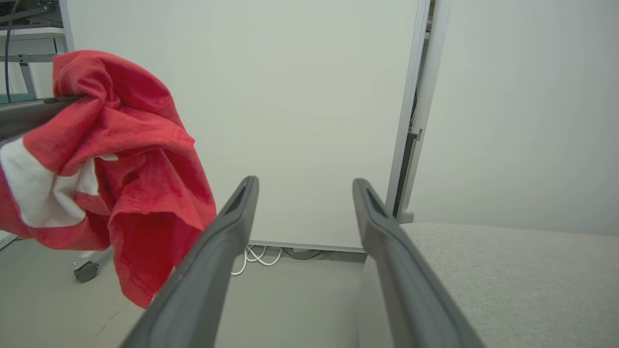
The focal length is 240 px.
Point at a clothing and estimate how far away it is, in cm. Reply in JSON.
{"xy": [104, 184], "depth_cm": 17.1}
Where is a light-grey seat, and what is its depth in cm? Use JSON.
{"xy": [529, 281], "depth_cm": 31.8}
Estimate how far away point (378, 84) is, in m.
0.644
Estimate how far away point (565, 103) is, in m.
0.606
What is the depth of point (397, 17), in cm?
58.3
